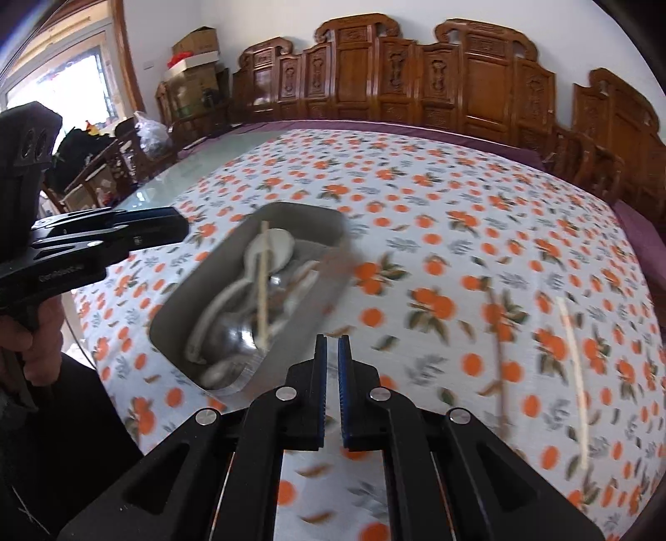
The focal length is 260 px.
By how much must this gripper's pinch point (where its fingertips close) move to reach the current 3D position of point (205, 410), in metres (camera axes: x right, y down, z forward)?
(-0.042, 0.006, -0.061)

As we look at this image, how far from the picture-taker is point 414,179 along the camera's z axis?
1.348 feet

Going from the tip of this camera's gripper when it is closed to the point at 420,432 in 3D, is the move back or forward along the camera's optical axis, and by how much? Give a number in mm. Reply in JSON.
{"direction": "back", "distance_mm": 69}

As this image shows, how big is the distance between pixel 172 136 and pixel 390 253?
6.073 ft

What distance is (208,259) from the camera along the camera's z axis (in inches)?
9.40

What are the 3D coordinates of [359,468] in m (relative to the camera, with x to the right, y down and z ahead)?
(0.019, 0.133, 0.145)

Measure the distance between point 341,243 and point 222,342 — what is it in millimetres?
140

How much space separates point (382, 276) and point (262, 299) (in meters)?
0.124

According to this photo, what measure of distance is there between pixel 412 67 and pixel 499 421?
1.417m

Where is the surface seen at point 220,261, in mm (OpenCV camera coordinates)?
(-118, -20, 254)

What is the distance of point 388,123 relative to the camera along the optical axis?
3.665ft

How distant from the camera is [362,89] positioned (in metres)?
1.095

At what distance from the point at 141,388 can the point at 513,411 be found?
351 millimetres

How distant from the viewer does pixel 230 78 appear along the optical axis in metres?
1.451

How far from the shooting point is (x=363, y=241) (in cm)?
30.7

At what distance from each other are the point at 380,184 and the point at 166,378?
1.346 feet

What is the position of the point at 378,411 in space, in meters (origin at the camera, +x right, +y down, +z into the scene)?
(0.015, 0.042, 0.074)

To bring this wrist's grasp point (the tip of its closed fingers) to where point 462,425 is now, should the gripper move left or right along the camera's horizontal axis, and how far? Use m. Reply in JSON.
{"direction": "right", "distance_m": 0.038}

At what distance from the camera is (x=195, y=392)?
19.5cm

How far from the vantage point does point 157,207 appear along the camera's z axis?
498mm

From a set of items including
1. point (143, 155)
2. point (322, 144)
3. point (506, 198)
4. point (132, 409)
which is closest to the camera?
point (132, 409)

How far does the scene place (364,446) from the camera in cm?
6.7

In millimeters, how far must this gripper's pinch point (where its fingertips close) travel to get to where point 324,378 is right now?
38

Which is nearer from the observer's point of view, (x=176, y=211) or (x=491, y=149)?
(x=176, y=211)

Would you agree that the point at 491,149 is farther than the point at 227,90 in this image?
No

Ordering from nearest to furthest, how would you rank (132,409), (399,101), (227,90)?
(132,409), (399,101), (227,90)

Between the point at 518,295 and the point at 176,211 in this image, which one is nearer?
the point at 176,211
